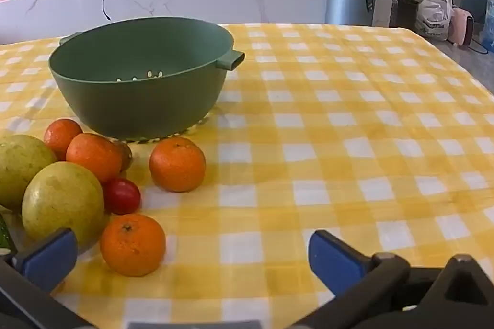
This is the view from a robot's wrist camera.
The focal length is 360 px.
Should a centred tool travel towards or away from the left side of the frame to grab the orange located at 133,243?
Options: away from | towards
towards
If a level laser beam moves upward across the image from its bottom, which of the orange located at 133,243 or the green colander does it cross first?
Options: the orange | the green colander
the orange
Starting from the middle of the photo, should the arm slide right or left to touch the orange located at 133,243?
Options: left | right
left
